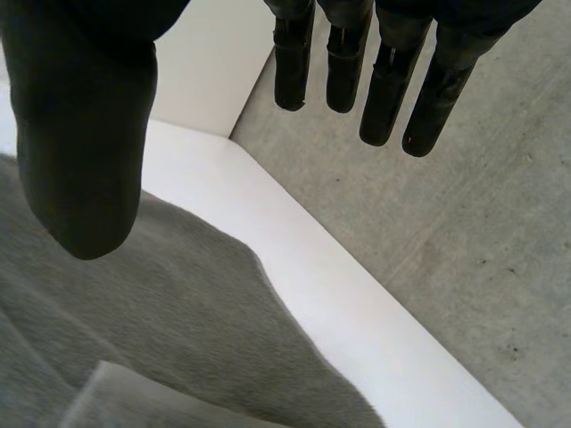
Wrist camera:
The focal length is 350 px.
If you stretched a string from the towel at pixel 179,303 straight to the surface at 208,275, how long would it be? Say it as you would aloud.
six centimetres
